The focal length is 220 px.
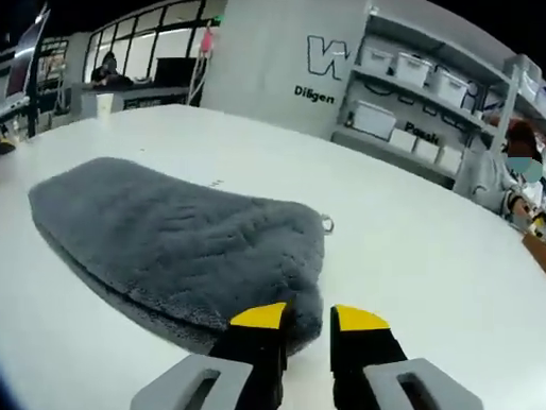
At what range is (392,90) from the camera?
1.909 m

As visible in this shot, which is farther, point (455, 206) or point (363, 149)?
point (363, 149)

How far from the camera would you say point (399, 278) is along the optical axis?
222 millimetres

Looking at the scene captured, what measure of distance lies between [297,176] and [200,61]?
261.4 cm

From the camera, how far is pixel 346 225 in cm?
30.6

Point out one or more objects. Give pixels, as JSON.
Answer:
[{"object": "towel", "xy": [178, 241]}]

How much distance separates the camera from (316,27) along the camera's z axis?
1.893 meters

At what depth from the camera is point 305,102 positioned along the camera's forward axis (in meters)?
2.321

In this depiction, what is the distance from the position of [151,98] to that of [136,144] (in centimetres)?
216.0

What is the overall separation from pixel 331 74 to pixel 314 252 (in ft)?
8.078

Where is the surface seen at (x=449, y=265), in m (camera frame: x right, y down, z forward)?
(0.268, 0.095, 0.259)

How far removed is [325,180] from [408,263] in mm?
246

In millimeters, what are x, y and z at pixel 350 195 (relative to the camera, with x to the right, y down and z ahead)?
(143, -17, 401)

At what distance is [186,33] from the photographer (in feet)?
9.440

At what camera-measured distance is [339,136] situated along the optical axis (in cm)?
225.0

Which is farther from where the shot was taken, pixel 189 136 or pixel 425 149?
pixel 425 149

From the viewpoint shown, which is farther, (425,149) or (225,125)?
(425,149)

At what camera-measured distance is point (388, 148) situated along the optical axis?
1.709 meters
